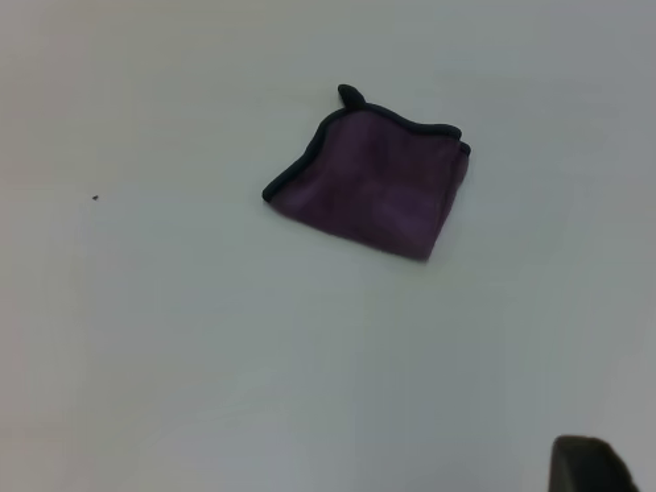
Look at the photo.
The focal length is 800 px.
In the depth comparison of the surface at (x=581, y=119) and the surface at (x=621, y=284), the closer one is the surface at (x=621, y=284).
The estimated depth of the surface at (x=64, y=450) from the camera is 48.2 centimetres.
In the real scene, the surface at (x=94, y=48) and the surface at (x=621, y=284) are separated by 45.4 centimetres, point to point.
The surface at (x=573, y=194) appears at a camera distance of 60.1 centimetres.
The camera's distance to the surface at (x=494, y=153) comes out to 62.2 centimetres.
